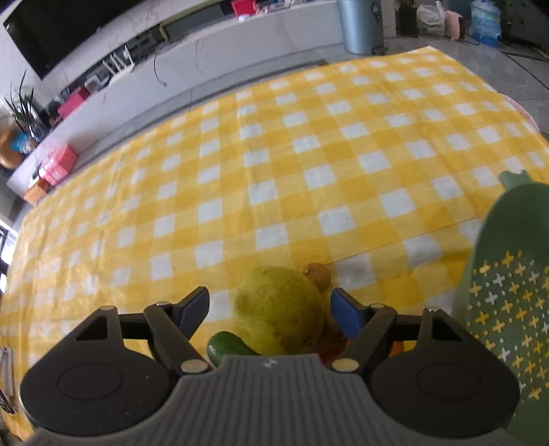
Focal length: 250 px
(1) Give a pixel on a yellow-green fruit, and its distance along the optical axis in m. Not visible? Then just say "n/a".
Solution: <280, 308>, 0.144 metres
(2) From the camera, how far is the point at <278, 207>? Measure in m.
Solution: 0.257 metres.
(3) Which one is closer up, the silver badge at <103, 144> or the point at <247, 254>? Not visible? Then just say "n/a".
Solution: n/a
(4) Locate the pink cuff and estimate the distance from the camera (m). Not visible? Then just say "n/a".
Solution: n/a
